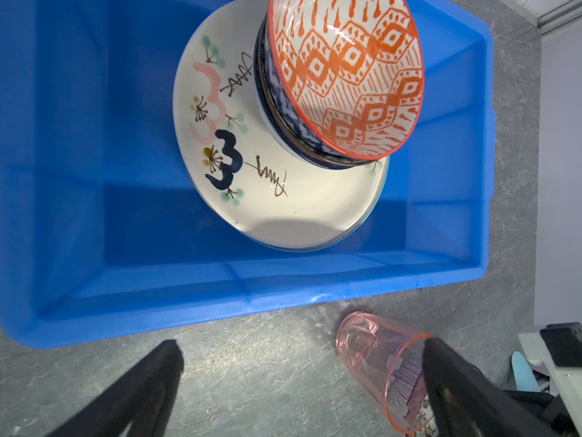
Prompt: Looking at the picture, is the orange-patterned bowl at pixel (344, 53) down or up from the blue plastic bin at pixel (118, 257)? Just say which.
Response: Up.

Prompt: Image-space vertical direction needed to move the orange-patterned bowl at pixel (344, 53) onto the pale plate at pixel (293, 204): up or down?
Response: Down.

Prompt: Would the fingertips undershoot the level of the blue plastic bin at pixel (118, 257) were the gripper moved 5.5cm forward along its axis? True or false?
Response: True.

